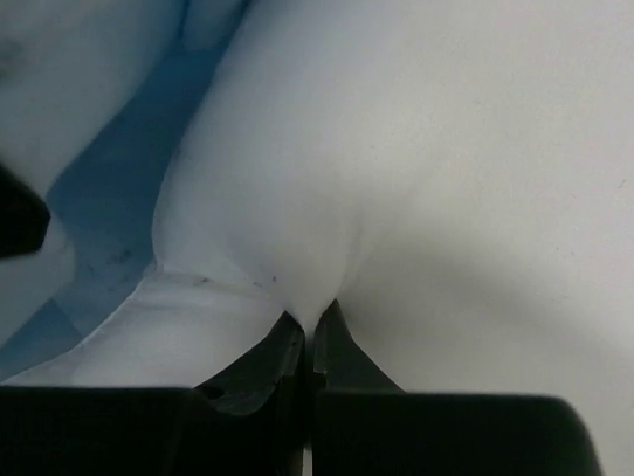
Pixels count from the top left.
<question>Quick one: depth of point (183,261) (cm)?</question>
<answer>15.0 cm</answer>
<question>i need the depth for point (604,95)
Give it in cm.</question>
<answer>12.4 cm</answer>
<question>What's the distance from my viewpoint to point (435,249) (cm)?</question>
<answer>13.0 cm</answer>
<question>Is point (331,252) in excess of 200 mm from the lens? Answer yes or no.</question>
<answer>No</answer>
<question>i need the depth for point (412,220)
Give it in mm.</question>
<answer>130 mm</answer>
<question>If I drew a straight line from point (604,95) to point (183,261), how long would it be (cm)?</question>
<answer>13.4 cm</answer>
